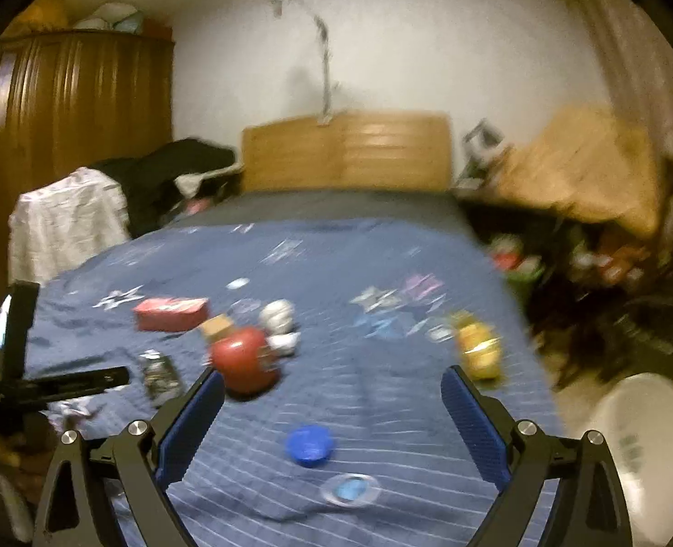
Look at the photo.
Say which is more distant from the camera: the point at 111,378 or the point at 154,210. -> point at 154,210
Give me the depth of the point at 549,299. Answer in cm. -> 98.8
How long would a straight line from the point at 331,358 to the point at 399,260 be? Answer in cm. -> 35.3
